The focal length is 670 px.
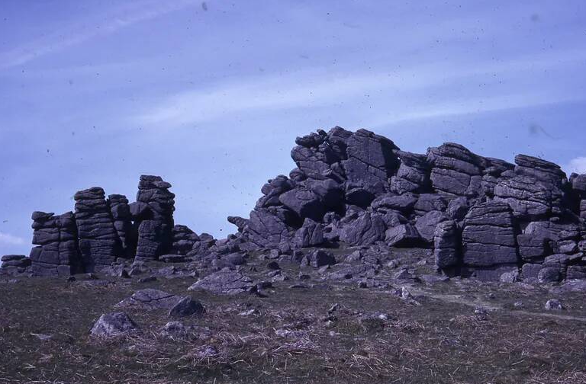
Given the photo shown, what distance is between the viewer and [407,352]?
597 inches

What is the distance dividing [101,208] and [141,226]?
3.86 m

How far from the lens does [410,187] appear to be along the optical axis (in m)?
58.9

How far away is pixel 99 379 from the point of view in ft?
42.2

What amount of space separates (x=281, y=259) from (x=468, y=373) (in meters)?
32.7

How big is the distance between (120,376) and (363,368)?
4875 millimetres

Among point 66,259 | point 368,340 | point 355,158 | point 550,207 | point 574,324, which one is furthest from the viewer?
point 355,158

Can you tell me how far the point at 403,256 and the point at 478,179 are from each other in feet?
51.8

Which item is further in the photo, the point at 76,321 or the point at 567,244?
the point at 567,244

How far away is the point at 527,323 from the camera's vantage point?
19.2 m

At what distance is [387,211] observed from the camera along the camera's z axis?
182 feet

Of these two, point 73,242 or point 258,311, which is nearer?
point 258,311

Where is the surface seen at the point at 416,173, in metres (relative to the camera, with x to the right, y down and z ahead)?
(11.08, -1.67, 59.28)

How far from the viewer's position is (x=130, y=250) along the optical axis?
183ft

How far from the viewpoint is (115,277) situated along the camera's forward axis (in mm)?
38423

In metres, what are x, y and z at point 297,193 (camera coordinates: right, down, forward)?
(0.38, 0.17, 59.68)

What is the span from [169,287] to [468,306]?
1408 centimetres

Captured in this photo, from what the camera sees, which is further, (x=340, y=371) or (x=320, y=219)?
(x=320, y=219)

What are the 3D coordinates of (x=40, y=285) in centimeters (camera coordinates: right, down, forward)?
(-1154, 428, 3082)

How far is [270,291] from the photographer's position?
27.4 m

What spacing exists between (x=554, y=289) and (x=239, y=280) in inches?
579

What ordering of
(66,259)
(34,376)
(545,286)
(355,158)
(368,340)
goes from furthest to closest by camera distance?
(355,158) > (66,259) > (545,286) > (368,340) > (34,376)

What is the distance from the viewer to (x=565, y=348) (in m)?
15.7
